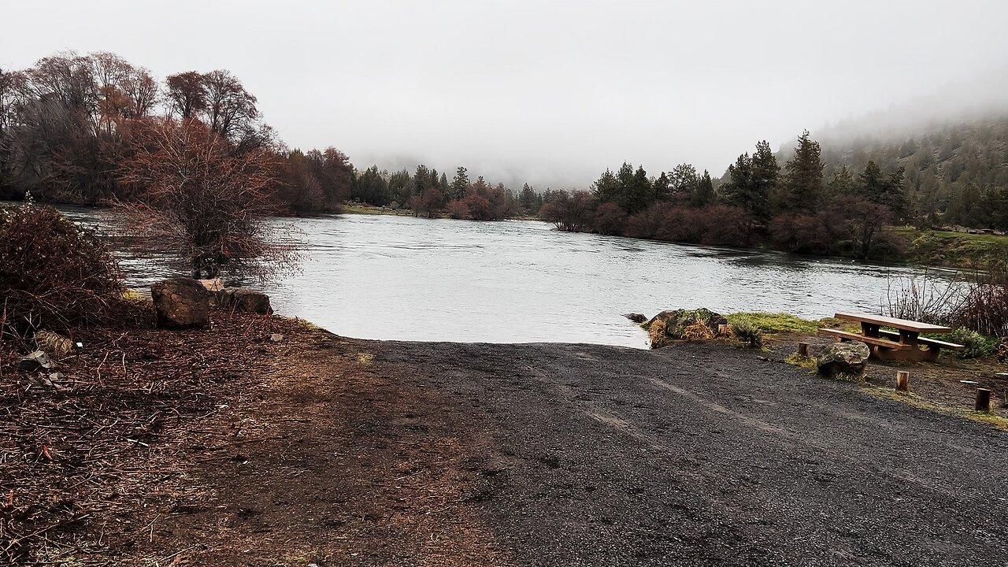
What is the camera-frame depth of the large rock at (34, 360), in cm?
578.9
